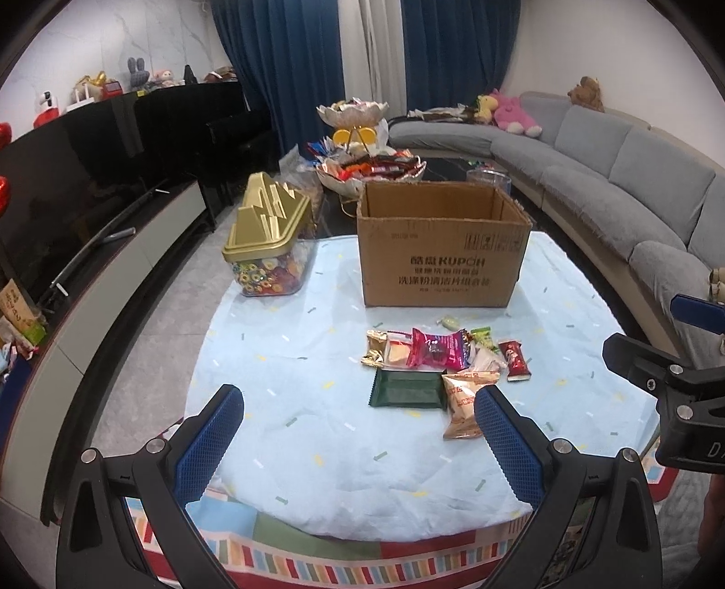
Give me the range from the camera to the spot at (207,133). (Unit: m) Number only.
1.309
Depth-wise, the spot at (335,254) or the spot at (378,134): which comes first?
spot at (335,254)
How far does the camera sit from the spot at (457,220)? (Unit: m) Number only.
0.320
